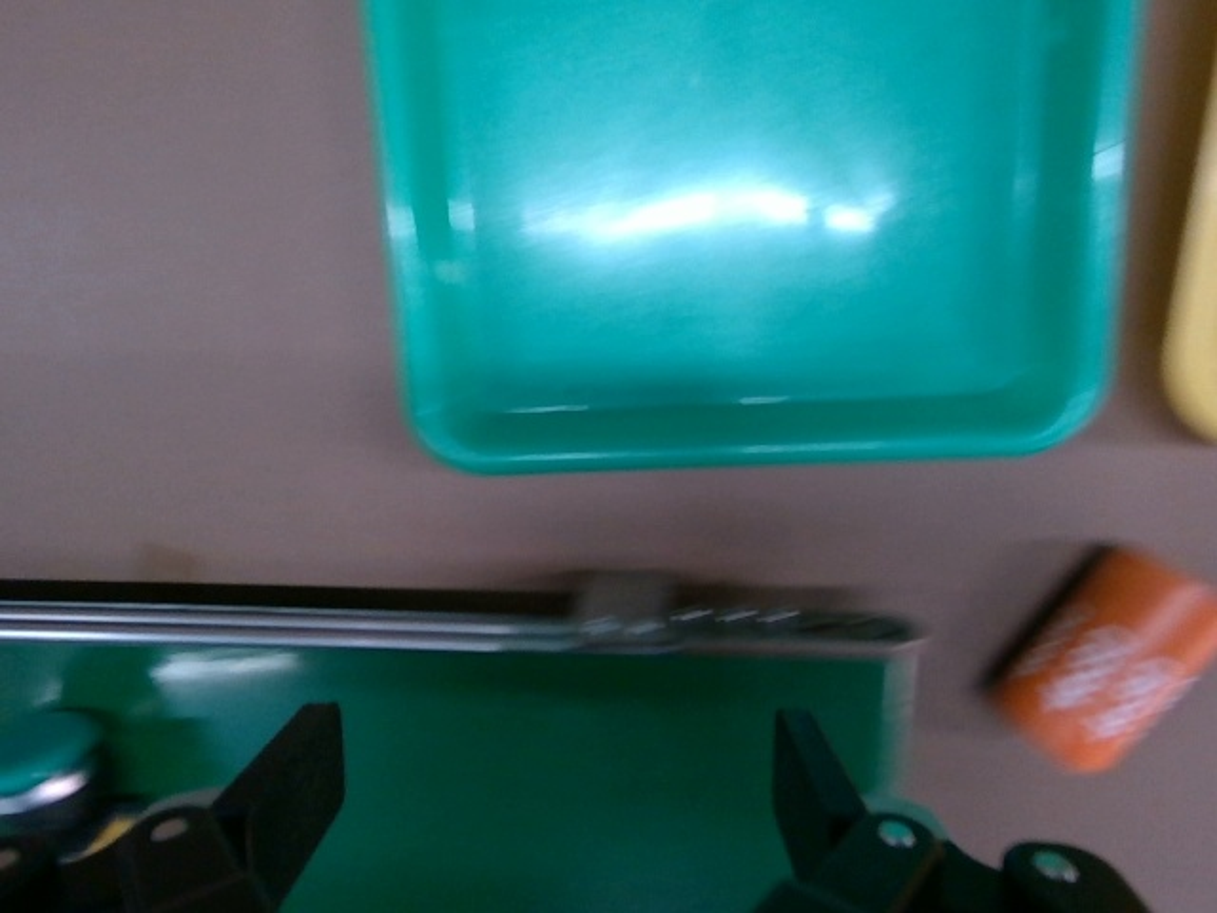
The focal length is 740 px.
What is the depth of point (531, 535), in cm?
30.8
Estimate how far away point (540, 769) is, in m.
0.251
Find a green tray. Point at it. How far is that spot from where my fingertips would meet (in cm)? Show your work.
Where the fingertips would meet: pixel (565, 727), depth ≈ 16.4 cm
Green tray: pixel (695, 233), depth ≈ 27.7 cm
Ahead = object depth - fingertip depth = 27.7 - 16.4 = 11.3 cm
Right of the fingertips ≈ 4.1 cm
Down from the fingertips ≈ -14.5 cm
Distance = √(ahead² + right² + down²) = √(11.3² + 4.1² + (-14.5)²) = 18.8 cm
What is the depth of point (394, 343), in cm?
29.6
